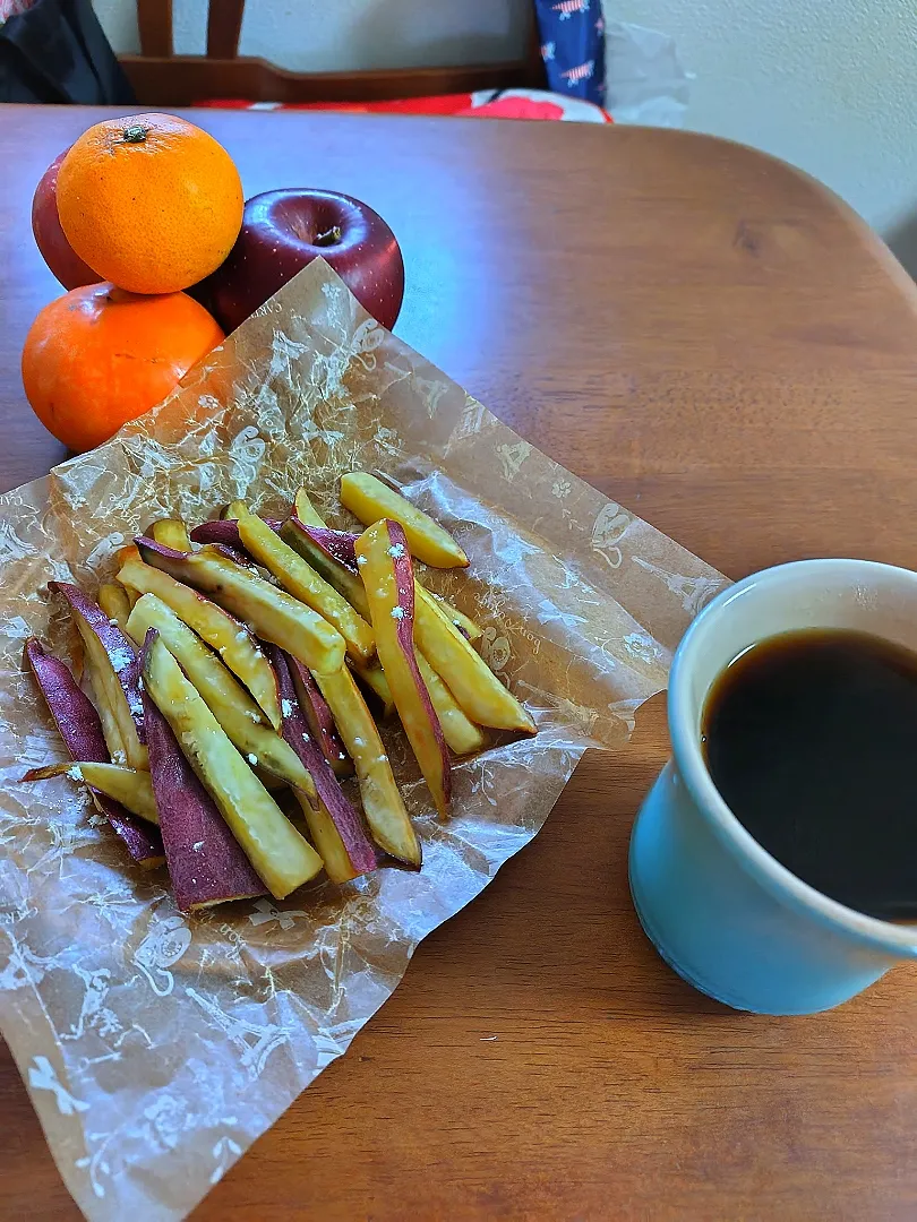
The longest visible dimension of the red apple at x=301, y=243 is 8.8 centimeters.
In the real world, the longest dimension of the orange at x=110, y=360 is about 7.5 centimeters.
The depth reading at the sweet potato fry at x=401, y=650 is 42.9 centimeters.
